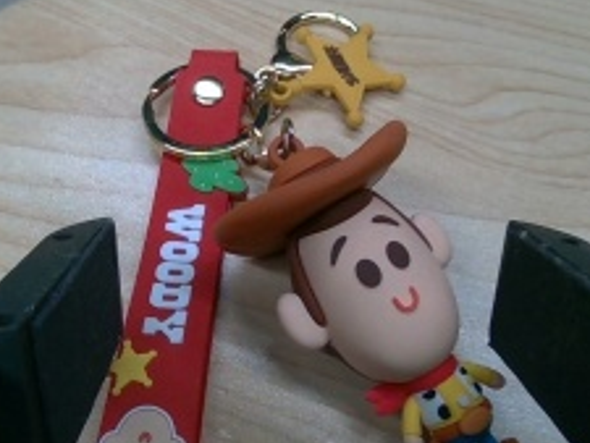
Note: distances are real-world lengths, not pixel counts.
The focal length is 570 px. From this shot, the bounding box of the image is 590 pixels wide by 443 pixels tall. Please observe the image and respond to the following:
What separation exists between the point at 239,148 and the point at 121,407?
6.2 cm

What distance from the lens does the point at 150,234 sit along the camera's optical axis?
4.67 inches

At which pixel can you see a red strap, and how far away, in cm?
[169,357], 10.2 cm

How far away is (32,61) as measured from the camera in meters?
0.145

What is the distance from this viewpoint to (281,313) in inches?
4.05

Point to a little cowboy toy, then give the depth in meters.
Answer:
(389, 305), 0.097 meters

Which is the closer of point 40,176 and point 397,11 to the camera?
point 40,176

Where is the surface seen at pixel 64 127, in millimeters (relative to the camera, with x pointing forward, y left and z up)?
(136, 56, 23)

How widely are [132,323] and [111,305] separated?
0.72 inches

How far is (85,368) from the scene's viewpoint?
75 millimetres

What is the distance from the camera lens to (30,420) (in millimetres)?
62

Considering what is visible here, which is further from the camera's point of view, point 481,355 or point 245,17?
point 245,17

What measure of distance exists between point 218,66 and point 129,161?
0.104ft

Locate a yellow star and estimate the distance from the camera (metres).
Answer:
(344, 74), 0.142 metres

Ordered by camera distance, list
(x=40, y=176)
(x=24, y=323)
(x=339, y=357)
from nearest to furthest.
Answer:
1. (x=24, y=323)
2. (x=339, y=357)
3. (x=40, y=176)

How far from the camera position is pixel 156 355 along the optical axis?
0.102 meters

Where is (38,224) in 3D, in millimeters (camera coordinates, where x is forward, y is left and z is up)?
(124, 57, -1)

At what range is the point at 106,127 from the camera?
0.449 ft

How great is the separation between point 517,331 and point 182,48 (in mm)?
108

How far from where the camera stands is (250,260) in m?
0.123
